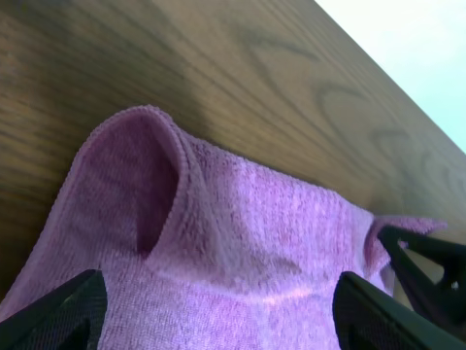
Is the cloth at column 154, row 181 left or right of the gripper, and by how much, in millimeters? 30 to the left
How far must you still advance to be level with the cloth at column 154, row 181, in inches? 2.8
